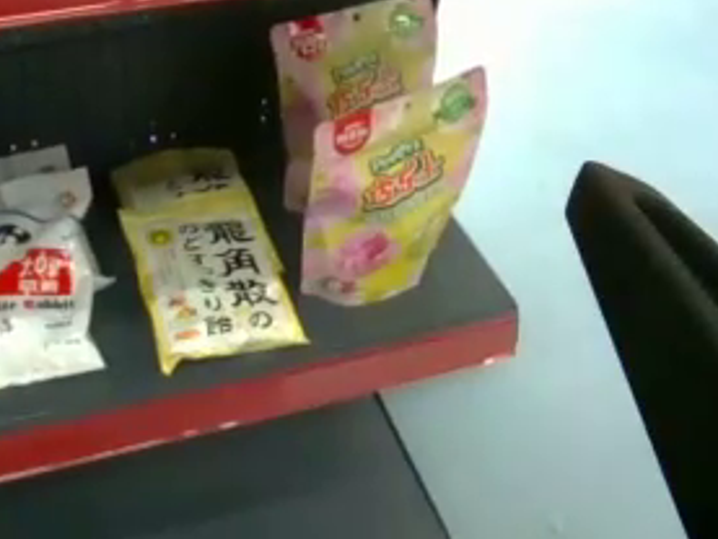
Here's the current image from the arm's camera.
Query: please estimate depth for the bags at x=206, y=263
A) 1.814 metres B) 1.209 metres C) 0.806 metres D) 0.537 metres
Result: C)
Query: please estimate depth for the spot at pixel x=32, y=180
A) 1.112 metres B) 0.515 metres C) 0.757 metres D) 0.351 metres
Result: C)
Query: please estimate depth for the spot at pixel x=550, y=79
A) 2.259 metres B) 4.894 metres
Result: A)
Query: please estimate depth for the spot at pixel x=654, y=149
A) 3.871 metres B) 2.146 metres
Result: B)
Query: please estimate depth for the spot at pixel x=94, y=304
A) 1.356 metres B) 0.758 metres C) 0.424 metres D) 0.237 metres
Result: B)
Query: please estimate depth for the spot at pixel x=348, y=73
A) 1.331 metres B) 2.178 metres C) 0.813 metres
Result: C)
